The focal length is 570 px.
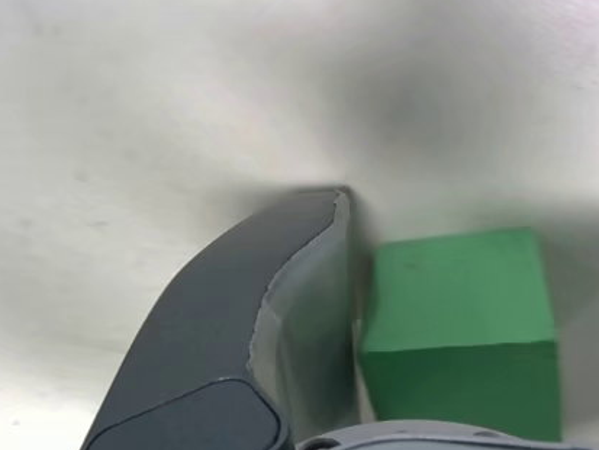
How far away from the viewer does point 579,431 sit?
0.546ft

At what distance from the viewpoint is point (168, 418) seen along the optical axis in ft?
0.235

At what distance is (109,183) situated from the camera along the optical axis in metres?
0.156

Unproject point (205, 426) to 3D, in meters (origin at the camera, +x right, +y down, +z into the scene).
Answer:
(-0.012, 0.025, 0.069)

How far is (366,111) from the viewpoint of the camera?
5.07 inches

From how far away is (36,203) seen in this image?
166 millimetres

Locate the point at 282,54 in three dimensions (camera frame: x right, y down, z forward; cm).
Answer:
(-0.4, -3.7, 12.6)

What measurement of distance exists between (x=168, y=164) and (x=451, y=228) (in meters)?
0.074

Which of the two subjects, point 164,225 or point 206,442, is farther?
point 164,225

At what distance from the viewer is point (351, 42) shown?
122 millimetres

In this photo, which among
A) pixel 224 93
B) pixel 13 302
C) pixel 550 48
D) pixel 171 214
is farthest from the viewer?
pixel 13 302

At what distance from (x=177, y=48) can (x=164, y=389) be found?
83 mm

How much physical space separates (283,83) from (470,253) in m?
0.058

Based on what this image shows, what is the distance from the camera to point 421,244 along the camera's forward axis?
0.456 ft

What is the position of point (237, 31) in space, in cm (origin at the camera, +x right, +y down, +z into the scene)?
(-1.3, -4.2, 12.6)

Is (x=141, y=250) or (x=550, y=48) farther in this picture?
(x=141, y=250)

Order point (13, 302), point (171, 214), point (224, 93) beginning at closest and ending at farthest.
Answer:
point (224, 93), point (171, 214), point (13, 302)

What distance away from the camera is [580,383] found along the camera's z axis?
15.7 centimetres

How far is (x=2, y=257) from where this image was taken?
181 millimetres

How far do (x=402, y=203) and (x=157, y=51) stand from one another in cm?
6.7

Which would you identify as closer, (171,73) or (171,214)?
(171,73)

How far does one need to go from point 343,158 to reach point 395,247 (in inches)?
1.01

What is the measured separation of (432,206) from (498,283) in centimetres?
2.7
